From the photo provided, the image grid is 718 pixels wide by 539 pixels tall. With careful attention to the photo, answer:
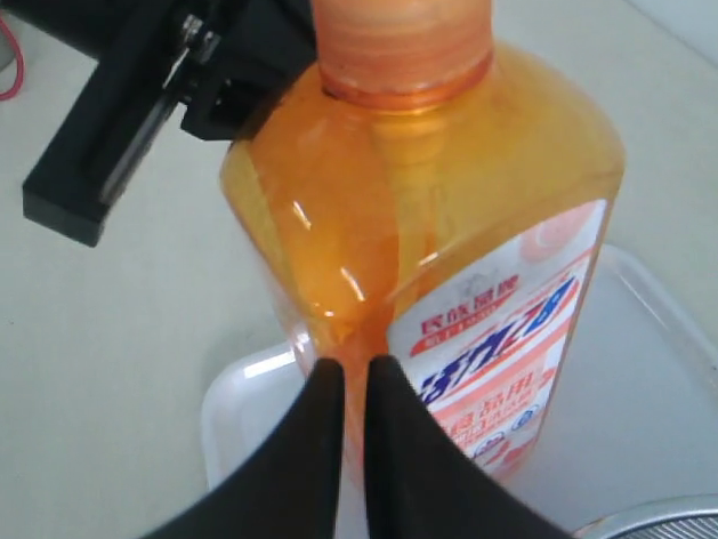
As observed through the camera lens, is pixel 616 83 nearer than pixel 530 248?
No

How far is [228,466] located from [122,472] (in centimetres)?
5.7

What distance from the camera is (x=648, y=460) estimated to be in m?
0.273

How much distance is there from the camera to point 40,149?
19.11 inches

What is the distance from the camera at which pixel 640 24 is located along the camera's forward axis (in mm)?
503

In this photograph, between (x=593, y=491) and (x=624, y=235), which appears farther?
(x=624, y=235)

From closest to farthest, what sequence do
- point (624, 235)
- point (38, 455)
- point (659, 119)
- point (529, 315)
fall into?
point (529, 315) < point (38, 455) < point (624, 235) < point (659, 119)

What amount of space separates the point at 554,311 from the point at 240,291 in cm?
25.0

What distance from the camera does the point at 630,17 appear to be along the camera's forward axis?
1.679 feet

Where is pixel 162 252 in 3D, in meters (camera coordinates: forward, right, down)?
(0.391, -0.136, -0.012)

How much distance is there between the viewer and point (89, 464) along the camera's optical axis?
0.992ft

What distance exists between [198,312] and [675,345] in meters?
0.276

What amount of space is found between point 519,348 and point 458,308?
3.9 cm

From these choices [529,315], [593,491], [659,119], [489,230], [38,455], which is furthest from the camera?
[659,119]

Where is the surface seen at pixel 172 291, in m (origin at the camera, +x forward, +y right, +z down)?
(0.369, -0.121, 0.014)

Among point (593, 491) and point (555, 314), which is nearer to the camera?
point (555, 314)

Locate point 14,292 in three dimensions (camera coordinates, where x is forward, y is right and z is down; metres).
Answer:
(0.383, -0.232, 0.015)

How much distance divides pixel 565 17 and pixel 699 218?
263mm

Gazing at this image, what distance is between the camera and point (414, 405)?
9.1 cm

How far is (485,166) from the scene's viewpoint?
114 mm

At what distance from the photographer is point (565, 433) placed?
285 mm

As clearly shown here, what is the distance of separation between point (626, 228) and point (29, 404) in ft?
1.230

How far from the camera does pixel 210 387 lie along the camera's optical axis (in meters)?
0.320
